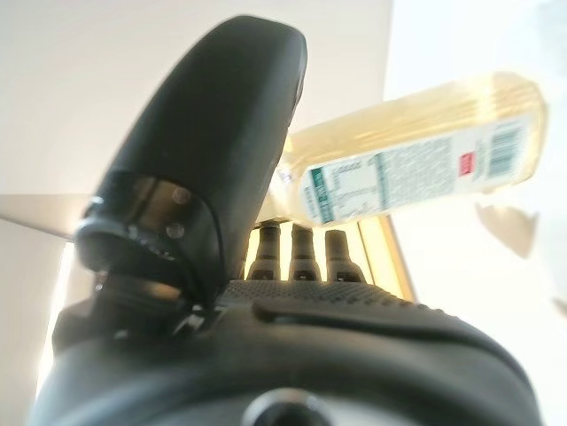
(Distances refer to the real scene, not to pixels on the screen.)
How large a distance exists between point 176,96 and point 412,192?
0.387ft

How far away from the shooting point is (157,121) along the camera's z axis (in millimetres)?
57

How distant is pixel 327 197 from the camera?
132mm

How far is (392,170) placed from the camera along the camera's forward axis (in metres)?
0.12

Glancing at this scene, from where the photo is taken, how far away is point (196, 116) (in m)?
0.06

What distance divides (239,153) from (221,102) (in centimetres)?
1.3

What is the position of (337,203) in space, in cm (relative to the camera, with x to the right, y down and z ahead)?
(3.8, -0.4, 13.4)

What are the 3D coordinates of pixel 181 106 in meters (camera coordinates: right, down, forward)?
(-0.018, -0.023, 0.059)

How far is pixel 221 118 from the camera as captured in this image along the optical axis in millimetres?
60

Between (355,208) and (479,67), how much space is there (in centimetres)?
8.2

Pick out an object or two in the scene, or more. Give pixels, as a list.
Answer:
- bottle (416,164)

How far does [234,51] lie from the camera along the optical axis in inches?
2.73

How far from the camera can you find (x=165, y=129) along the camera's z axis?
0.06 metres

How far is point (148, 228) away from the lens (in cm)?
4.9
